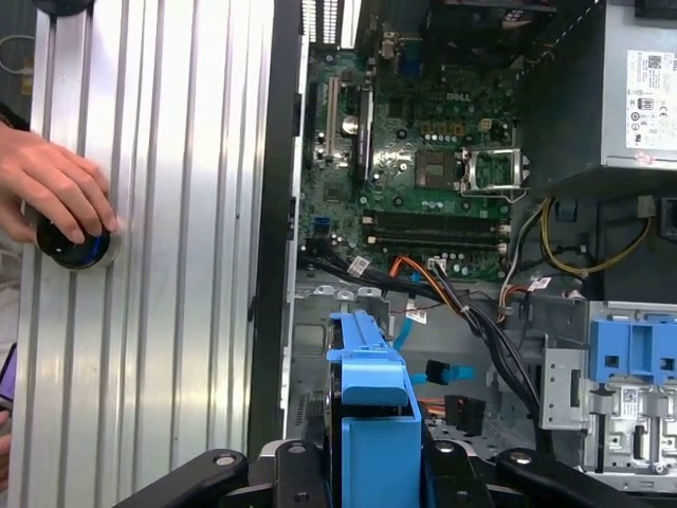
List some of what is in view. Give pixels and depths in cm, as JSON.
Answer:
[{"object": "black-and-blue knob", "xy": [76, 253], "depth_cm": 42.3}]

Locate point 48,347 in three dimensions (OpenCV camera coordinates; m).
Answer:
(-0.318, 0.098, 0.459)

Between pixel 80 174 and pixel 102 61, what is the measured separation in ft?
0.478

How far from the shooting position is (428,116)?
461mm

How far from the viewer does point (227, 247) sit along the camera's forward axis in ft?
1.545

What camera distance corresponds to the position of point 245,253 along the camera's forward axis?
0.471 metres

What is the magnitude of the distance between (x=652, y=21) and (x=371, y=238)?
290 mm

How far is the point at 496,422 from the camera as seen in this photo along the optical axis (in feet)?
1.407

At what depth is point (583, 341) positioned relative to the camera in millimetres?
322

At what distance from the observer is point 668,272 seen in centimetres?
35.5

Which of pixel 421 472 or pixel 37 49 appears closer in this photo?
pixel 421 472

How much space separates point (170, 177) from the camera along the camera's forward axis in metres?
0.471

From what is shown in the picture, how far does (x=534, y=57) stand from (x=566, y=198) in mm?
151

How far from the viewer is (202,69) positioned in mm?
477

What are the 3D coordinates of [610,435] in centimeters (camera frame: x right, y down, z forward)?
(20.7, 13.3, 31.3)

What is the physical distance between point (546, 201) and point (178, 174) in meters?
0.408

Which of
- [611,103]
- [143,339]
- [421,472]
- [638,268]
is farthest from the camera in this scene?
[143,339]

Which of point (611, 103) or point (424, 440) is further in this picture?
point (611, 103)
